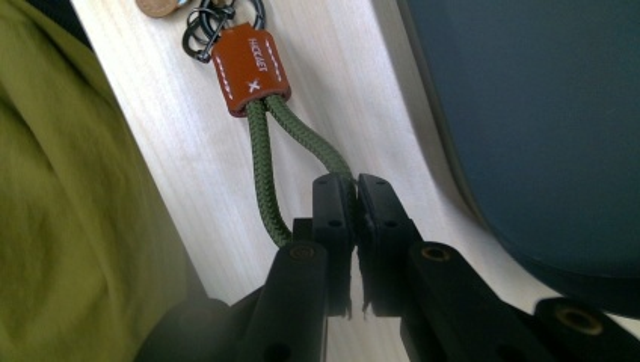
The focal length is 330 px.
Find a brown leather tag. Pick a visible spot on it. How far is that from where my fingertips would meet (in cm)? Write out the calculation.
Where the fingertips would meet: pixel (345, 199), depth ~ 11.2 cm
Brown leather tag: pixel (252, 77), depth ~ 12.8 cm
Forward = object depth - fingertip depth = 12.8 - 11.2 = 1.6 cm
Right of the fingertips ~ -3.5 cm
Down from the fingertips ~ -4.7 cm
Straight-line distance = sqrt(forward**2 + right**2 + down**2) = sqrt(1.6**2 + (-3.5)**2 + (-4.7)**2) = 6.1 cm
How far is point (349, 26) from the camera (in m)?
0.135
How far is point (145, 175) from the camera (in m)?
0.219
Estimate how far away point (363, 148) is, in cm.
14.6
